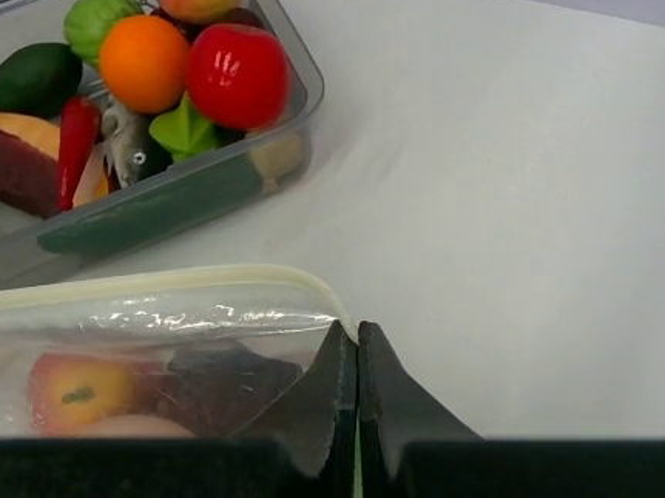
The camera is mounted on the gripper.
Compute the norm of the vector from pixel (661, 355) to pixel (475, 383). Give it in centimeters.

My estimate is 11.8 cm.

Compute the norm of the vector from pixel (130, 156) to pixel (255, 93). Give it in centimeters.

My estimate is 12.7 cm.

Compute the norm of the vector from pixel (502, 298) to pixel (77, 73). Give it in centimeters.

My estimate is 45.7 cm.

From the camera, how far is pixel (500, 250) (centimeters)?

It's roughly 43.3 cm from the lens.

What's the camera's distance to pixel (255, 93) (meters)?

Pixel (255, 93) sits about 0.444 m away.

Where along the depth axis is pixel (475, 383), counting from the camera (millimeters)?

382 mm.

